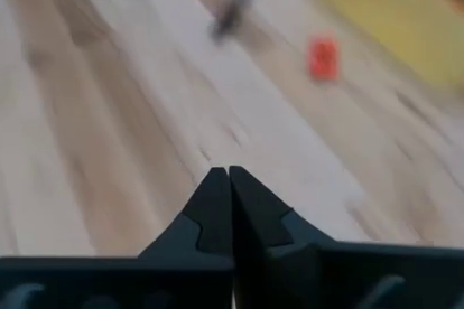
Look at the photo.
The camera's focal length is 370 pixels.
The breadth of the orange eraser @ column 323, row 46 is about 2.5 cm.
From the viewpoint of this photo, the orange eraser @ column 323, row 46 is 31.9 cm away.
